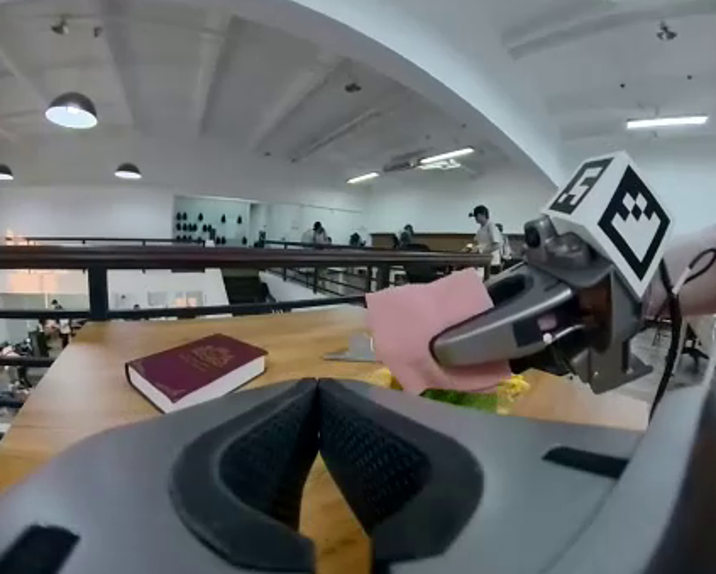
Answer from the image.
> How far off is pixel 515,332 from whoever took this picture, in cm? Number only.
15.8
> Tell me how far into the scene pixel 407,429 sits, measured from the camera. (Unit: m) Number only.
0.073
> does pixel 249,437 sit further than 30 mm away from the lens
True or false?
true
